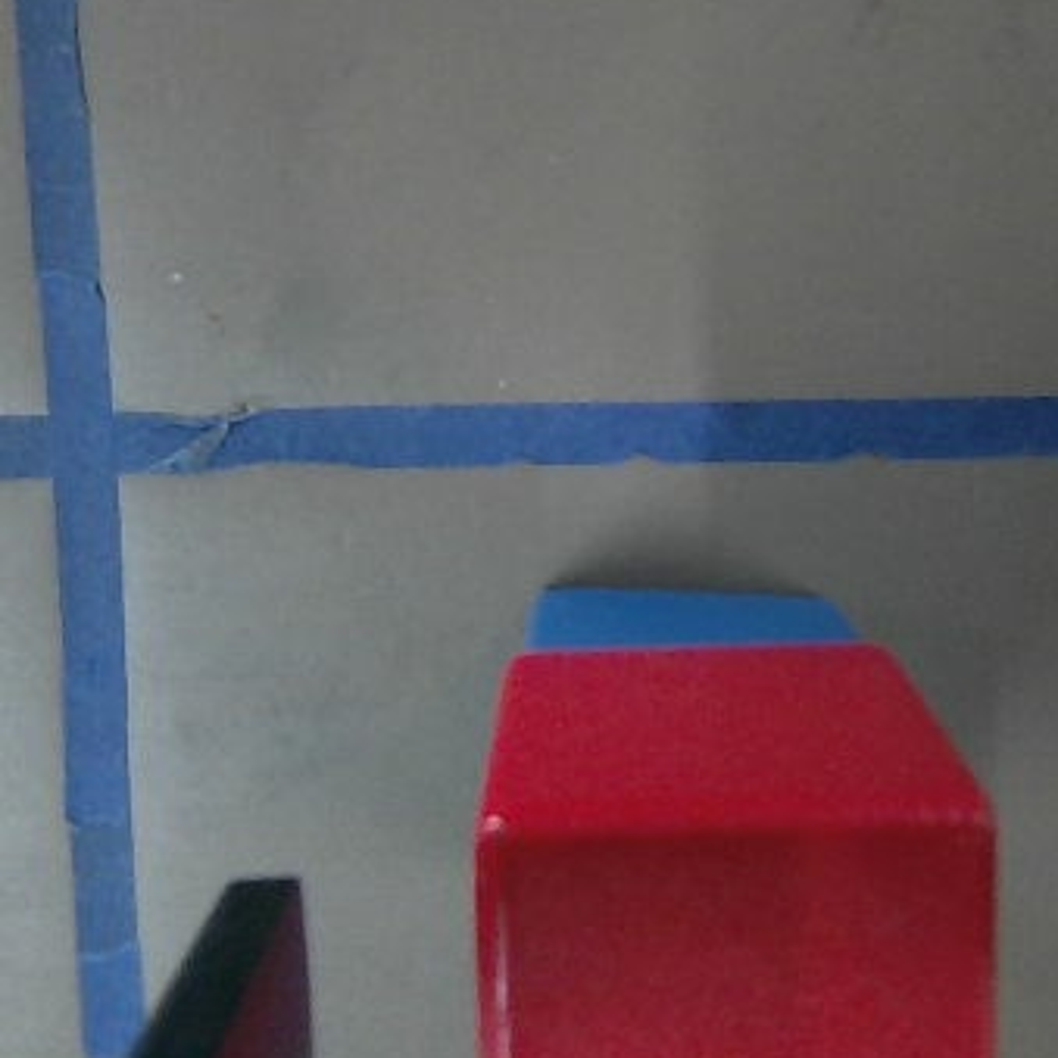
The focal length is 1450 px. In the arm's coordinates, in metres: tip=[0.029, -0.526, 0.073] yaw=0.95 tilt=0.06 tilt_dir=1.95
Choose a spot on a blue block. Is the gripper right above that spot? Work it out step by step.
Blue block: at (691, 622)
Going straight down, the gripper lands at: (737, 900)
Gap right in the image ~ -0.001 m
Gap up in the image ~ 0.019 m
Image right, in the arm's axes = (cos(yaw), sin(yaw)) = (cos(0.95), sin(0.95)) = (0.582, 0.813)
Image up, in the arm's axes = (-sin(yaw), cos(yaw)) = (-0.813, 0.582)
Move = gap right * image right + gap up * image up = -0.001 * (0.582, 0.813) + 0.019 * (-0.813, 0.582) = (-0.016, 0.010) m
New position = tip + move = (0.029, -0.526) + (-0.016, 0.010) = (0.013, -0.516) m
Distance to move = sqrt((-0.016)**2 + 0.010**2) = 0.019 m
Lined up (within 0.02 m)? 0.019 < 0.02, so yes
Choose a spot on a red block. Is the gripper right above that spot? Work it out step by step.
Red block: at (738, 909)
Going straight down, the gripper lands at: (737, 900)
Gap right in the image ~ -0.002 m
Gap up in the image ~ 0.008 m
Image right, in the arm's axes = (cos(yaw), sin(yaw)) = (cos(0.95), sin(0.95)) = (0.582, 0.813)
Image up, in the arm's axes = (-sin(yaw), cos(yaw)) = (-0.813, 0.582)
Move = gap right * image right + gap up * image up = -0.002 * (0.582, 0.813) + 0.008 * (-0.813, 0.582) = (-0.008, 0.003) m
New position = tip + move = (0.029, -0.526) + (-0.008, 0.003) = (0.021, -0.523) m
Distance to move = sqrt((-0.008)**2 + 0.003**2) = 0.009 m
Lined up (within 0.02 m)? 0.009 < 0.02, so yes
